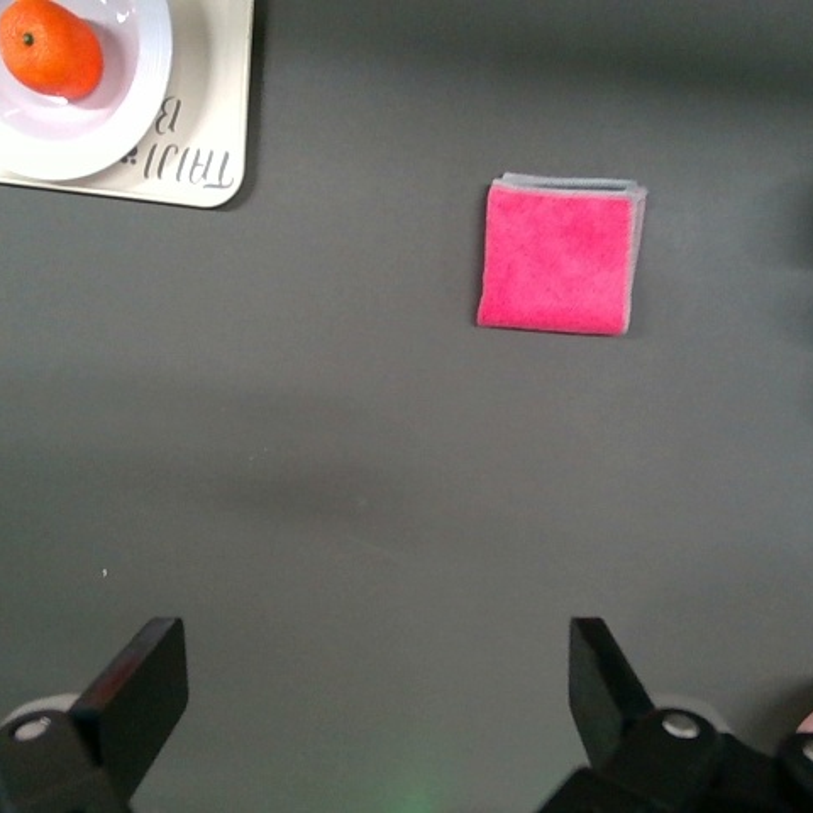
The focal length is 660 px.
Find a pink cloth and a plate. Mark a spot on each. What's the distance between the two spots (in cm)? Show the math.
Pink cloth: at (563, 237), depth ≈ 52.1 cm
Plate: at (43, 136), depth ≈ 56.6 cm
Difference in the image plane ≈ 45.3 cm
Depth difference = 56.6 - 52.1 = 4.5 cm
Distance = sqrt(difference in the image plane^2 + depth difference^2) = sqrt(45.3^2 + 4.5^2) = 45.5 cm
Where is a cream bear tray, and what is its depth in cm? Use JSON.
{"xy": [187, 161], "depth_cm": 55.5}
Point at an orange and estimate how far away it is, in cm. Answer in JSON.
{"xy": [51, 51], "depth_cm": 49.5}
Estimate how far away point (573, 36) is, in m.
0.503
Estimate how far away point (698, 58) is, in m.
0.497
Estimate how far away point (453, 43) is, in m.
0.514
